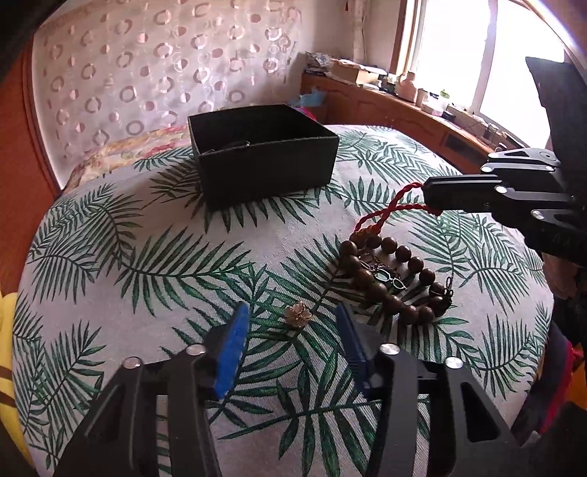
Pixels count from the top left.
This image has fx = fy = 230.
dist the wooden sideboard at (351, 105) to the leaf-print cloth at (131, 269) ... 1803 mm
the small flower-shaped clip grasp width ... 15 mm
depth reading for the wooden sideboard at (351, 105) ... 1431 mm
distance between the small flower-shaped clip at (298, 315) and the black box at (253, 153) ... 123 mm
